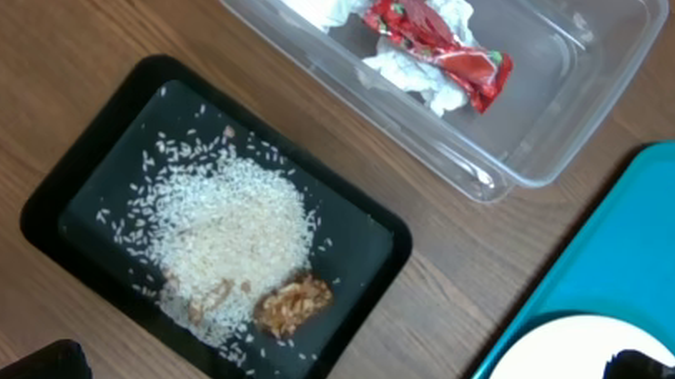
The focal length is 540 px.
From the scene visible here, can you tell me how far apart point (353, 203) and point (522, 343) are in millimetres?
184

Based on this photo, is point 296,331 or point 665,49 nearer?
point 296,331

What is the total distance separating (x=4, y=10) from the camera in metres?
0.480

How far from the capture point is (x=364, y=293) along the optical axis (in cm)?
45.7

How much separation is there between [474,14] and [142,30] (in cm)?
29.9

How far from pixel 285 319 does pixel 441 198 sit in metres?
0.168

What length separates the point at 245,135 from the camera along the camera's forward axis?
1.545 ft

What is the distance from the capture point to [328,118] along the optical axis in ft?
1.560

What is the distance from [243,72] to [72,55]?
15.1 cm

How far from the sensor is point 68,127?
0.470 m

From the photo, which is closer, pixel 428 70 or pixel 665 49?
pixel 428 70

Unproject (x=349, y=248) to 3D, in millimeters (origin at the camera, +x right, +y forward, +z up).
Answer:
(11, 462, -50)

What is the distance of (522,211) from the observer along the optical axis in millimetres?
471

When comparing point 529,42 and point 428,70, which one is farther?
point 529,42

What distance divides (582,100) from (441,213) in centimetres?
14.8

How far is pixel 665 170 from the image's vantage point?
476mm

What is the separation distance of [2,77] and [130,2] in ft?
0.421

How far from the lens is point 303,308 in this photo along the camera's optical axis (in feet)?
1.445

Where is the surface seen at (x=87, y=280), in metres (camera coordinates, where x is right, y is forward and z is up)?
(-0.208, 0.453, -0.075)

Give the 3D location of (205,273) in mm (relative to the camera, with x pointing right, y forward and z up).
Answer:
(-111, 457, -70)

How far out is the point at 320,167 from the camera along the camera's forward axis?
1.526ft
